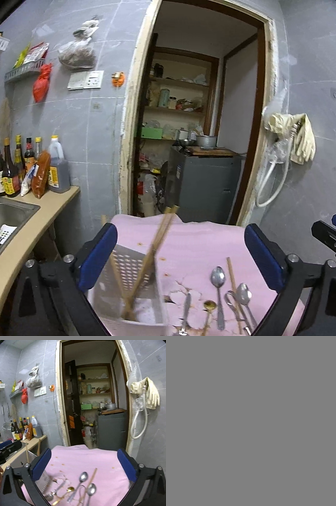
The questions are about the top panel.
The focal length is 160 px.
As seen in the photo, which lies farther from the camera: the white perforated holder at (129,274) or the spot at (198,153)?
spot at (198,153)
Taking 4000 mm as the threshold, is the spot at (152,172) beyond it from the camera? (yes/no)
No.
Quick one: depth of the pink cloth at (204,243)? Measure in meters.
0.417
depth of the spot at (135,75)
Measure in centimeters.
61.0
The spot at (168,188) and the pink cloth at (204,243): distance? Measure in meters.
1.084
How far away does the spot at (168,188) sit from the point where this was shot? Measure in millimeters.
1497
